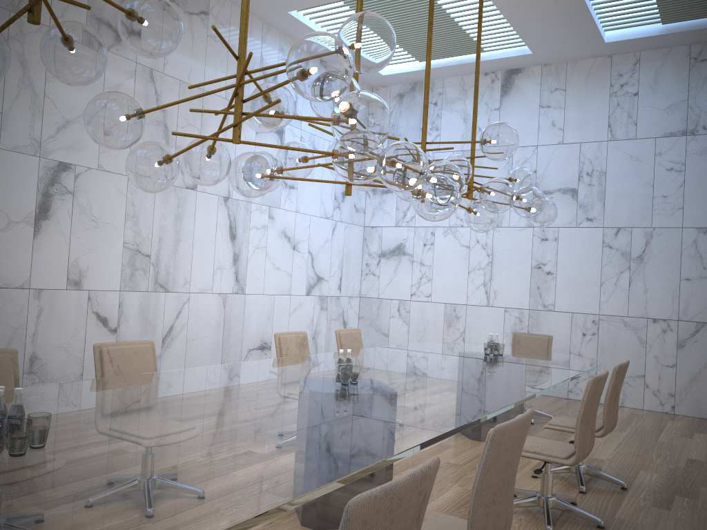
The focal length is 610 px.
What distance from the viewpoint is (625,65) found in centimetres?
874

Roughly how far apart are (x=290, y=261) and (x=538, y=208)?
4.68 meters

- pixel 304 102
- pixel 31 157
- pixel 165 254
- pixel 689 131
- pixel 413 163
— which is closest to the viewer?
pixel 413 163

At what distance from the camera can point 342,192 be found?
10.2 meters

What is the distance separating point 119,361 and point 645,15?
7.46 metres

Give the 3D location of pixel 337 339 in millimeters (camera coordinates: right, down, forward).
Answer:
(-169, 772, 6365)

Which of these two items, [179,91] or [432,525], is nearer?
[432,525]

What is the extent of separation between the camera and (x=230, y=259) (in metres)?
8.04

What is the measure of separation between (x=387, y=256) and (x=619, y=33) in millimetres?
4831

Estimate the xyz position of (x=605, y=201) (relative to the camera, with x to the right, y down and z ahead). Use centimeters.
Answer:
(362, -91, 877)

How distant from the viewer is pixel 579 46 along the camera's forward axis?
8604 mm

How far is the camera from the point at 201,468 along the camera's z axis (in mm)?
2059

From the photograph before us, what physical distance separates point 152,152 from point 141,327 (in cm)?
406

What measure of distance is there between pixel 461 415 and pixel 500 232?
673 cm

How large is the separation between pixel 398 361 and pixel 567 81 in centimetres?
599

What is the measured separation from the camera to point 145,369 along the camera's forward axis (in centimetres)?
424

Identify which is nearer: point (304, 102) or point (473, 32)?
point (473, 32)

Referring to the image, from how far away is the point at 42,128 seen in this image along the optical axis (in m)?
5.81

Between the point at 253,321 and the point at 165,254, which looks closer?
the point at 165,254

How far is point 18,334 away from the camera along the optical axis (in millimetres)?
5694

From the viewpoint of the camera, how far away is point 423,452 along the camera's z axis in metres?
5.53

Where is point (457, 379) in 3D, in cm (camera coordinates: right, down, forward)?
(75, 83, 442)

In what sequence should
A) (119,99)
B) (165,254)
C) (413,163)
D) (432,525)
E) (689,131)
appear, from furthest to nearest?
(689,131)
(165,254)
(413,163)
(119,99)
(432,525)
